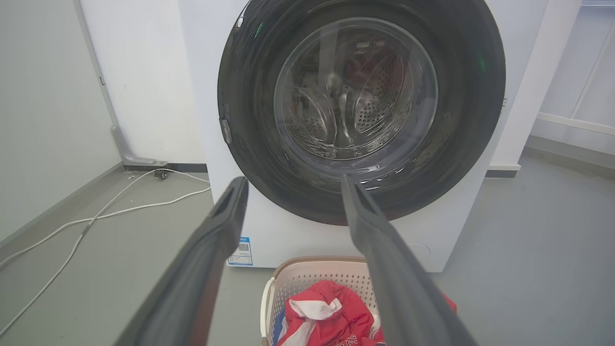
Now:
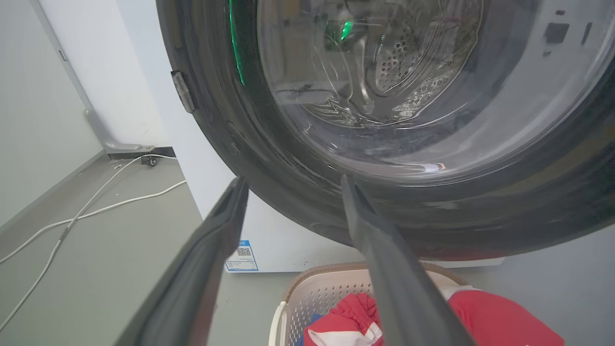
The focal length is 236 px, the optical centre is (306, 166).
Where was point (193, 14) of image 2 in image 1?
[239, 90]
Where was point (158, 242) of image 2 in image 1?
[169, 242]
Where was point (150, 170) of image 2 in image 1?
[161, 182]
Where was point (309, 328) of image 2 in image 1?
[290, 298]
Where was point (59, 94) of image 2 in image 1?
[94, 112]
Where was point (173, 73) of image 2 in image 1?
[221, 118]
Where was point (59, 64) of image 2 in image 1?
[98, 87]
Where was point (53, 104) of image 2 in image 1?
[88, 119]
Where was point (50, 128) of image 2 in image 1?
[82, 139]
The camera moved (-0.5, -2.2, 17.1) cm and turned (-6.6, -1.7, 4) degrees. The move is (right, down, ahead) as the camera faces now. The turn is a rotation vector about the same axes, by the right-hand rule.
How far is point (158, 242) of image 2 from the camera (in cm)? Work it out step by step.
Same point in image 1: (169, 242)
Lens distortion: small
Without the rotation = (169, 242) rotated by (6.6, 1.7, -4) degrees = (187, 221)
Shift in x = 187 - 158 = 29 px
Pixels from centre = 187 - 306 = -119 px
Depth = (focal length · move right - pixels from centre · move ahead) / shift = (236 · (-0.5) - (-119) · 17.1) / 29 = (-118 - (-2034.9)) / 29 = 1916.9 / 29 = 66.1 cm
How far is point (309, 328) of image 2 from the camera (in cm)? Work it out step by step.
Same point in image 1: (290, 298)
Lens distortion: small
Without the rotation = (290, 298) rotated by (6.6, 1.7, -4) degrees = (306, 265)
Shift in y = 265 - 328 = -63 px
Pixels from centre = 265 - 166 = 99 px
Depth = (focal length · move down - pixels from centre · move ahead) / shift = (236 · (-2.2) - 99 · 17.1) / (-63) = (-519.2 - 1692.9) / (-63) = -2212.1 / (-63) = 35.1 cm
